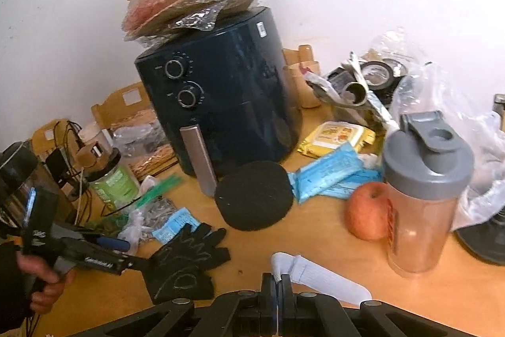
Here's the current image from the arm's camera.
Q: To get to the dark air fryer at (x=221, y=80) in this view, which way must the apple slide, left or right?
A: Left.
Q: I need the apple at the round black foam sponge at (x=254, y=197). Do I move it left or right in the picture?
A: Left.
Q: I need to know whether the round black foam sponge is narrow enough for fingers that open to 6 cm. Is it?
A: Nope.
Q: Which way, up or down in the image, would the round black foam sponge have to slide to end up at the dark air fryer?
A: Up.
